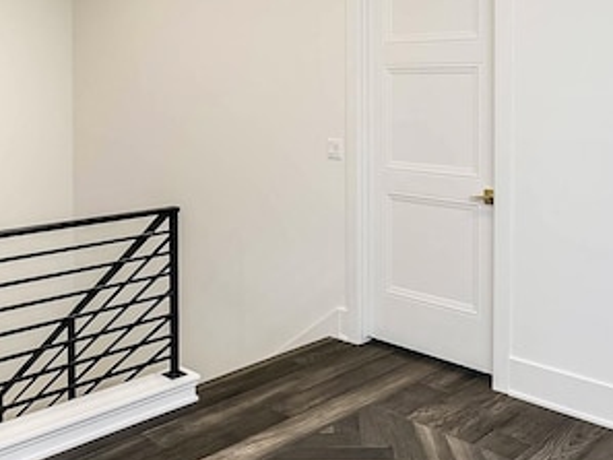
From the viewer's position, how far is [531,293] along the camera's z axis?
11.5 feet

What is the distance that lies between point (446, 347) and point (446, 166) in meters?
0.89

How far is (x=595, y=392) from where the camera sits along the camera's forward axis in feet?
10.9

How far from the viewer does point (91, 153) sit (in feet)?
19.6

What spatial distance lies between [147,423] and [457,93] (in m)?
2.04

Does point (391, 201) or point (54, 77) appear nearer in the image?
point (391, 201)

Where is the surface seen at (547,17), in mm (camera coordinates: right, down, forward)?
(995, -876, 3334)

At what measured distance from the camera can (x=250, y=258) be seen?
478 cm

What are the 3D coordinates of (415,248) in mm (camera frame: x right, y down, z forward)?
(547, 94, 4031)

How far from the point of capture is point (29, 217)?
5.98 metres

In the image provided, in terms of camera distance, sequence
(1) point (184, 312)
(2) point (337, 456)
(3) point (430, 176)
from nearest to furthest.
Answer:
1. (2) point (337, 456)
2. (3) point (430, 176)
3. (1) point (184, 312)

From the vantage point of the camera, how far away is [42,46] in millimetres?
5944

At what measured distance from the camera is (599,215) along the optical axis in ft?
10.7

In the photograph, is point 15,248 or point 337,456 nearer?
point 337,456

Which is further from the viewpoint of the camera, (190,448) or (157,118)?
(157,118)

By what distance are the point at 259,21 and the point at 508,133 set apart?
172 centimetres

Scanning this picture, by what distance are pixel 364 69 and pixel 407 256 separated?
0.97 metres

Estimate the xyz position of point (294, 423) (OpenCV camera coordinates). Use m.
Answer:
(-0.05, 0.80, 3.31)

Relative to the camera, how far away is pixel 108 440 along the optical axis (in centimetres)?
321

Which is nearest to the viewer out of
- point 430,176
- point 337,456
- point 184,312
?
point 337,456

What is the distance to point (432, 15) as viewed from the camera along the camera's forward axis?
12.5ft

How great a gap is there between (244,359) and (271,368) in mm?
911

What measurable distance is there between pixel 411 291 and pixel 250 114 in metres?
1.44
